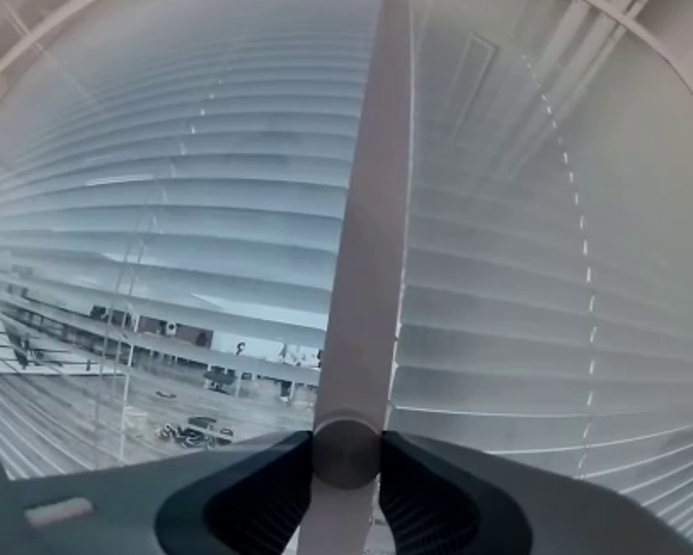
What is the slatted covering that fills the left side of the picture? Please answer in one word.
Blinds
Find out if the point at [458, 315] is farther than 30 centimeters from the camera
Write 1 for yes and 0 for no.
0
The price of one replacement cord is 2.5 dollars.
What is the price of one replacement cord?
The price of one replacement cord is 2.5 dollars.
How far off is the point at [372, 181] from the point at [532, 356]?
14.5 centimeters
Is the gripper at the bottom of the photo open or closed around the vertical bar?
The two fingers of the gripper are positioned on either side of the vertical bar, with the round piece between them.
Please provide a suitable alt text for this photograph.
A wide-angle view from a gripper shows its two dark fingers on either side of a vertical bar, with slatted window coverings behind.
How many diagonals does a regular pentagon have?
Five diagonals
